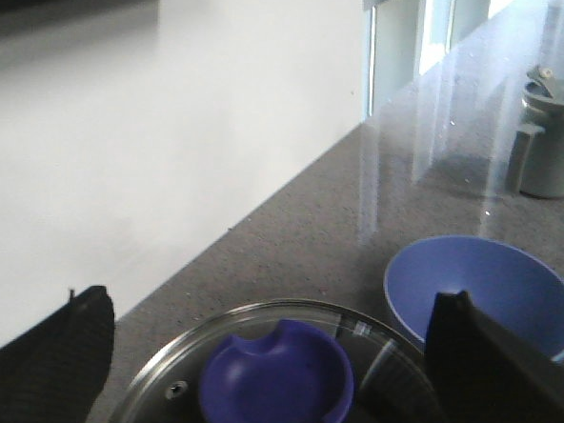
Prompt: Please tell me whether the point at [8, 165] or the blue knob at [276, 380] is farther from the camera.
A. the blue knob at [276, 380]
B. the point at [8, 165]
Response: B

Prompt: Please tell me whether the point at [340, 35] or the point at [497, 56] is farther from the camera.
A. the point at [340, 35]
B. the point at [497, 56]
Response: B

Prompt: Please tell me whether the point at [155, 302] or the point at [1, 359] is farther from the camera.
A. the point at [155, 302]
B. the point at [1, 359]
Response: A

Prompt: How far back from the lens is the point at [534, 33]?
A. 166.4 centimetres
B. 52.8 centimetres
C. 77.4 centimetres
D. 113.5 centimetres
Response: D

Prompt: Measure the straight-line distance from the blue knob at [276, 380] to the point at [540, 28].
A. 58.7 centimetres
B. 127.8 centimetres
Response: B

Prompt: What is the distance between the point at [8, 165] and the point at [534, 33], measured point to point?
A. 79.6 centimetres
B. 120.3 centimetres
Response: B

Prompt: What's the distance to the point at [540, 28] from the camera position?
A. 116.7 centimetres
B. 174.6 centimetres
Response: A

Prompt: Distance of the point at [340, 35] relative to the point at [497, 56]?
A. 108.2 centimetres
B. 52.7 centimetres
C. 25.7 centimetres
Response: B

